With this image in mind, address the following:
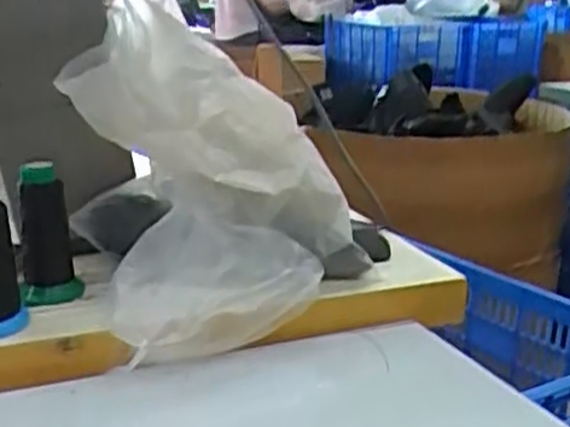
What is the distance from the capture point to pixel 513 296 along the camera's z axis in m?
1.455

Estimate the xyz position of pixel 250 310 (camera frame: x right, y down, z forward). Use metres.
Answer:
(-0.029, 0.081, 0.695)

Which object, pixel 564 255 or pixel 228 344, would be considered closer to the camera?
pixel 228 344

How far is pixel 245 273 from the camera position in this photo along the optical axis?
721 millimetres

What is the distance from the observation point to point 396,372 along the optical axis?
2.594 ft

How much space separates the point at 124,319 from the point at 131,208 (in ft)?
0.511

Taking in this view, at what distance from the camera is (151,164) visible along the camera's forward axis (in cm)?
78.2

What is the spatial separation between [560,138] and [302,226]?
178.9 centimetres

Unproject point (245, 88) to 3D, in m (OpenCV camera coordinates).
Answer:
(-0.040, -0.126, 0.838)

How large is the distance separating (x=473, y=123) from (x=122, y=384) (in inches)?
80.79

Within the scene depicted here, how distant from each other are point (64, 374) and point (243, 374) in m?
0.154

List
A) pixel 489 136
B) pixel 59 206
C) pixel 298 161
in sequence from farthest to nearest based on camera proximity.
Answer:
pixel 489 136, pixel 298 161, pixel 59 206

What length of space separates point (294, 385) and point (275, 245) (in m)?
0.128

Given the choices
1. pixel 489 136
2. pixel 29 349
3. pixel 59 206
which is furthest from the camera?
pixel 489 136

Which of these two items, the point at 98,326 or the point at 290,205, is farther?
the point at 290,205

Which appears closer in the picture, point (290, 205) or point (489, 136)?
point (290, 205)

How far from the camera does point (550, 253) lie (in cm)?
235.5

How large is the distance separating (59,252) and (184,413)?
0.186 m

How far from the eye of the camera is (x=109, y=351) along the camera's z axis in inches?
25.71

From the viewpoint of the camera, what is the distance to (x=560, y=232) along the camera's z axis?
240.8 centimetres

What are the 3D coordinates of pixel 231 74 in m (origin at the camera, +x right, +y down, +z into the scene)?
(-0.055, -0.143, 0.853)

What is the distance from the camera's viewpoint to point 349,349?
756 millimetres

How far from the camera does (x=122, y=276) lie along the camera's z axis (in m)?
0.728
